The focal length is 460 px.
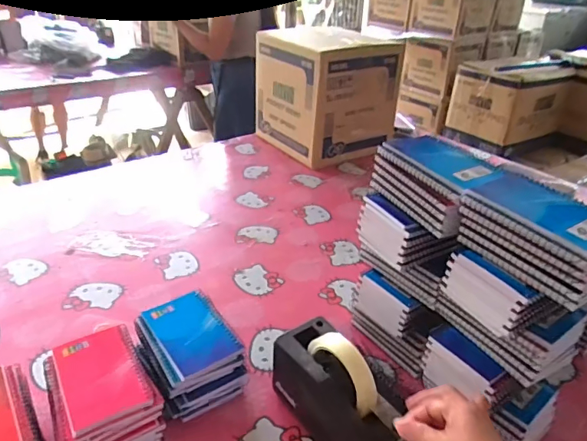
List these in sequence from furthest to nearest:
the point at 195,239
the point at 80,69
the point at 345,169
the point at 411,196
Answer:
the point at 80,69 → the point at 345,169 → the point at 195,239 → the point at 411,196

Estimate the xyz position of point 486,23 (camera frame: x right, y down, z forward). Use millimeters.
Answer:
(968, -986, 2322)

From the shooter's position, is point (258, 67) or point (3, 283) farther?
point (258, 67)

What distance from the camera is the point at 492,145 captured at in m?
2.123

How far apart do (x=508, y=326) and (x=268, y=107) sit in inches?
38.60

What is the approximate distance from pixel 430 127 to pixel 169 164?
170.3cm

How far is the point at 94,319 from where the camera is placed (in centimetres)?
70.8

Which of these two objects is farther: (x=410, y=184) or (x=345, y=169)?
(x=345, y=169)

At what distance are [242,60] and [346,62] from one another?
880 millimetres

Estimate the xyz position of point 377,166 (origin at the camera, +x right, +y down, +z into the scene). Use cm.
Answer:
(10.8, -7.0, 59.6)

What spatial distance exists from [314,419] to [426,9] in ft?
7.471

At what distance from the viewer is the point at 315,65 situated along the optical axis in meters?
1.074

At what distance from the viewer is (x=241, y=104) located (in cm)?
193.8

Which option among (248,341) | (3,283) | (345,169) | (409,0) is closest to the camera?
(248,341)

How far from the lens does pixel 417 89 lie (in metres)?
2.470

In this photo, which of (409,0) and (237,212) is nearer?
(237,212)

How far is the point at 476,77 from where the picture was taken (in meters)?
2.120

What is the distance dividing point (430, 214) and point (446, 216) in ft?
0.071

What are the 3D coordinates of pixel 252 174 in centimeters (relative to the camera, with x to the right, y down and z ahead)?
(-10.3, -11.7, 116.9)

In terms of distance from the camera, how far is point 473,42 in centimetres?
232.0

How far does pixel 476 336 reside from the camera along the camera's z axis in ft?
1.718

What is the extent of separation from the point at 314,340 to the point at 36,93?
1.683 meters

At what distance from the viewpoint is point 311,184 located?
1.131 meters
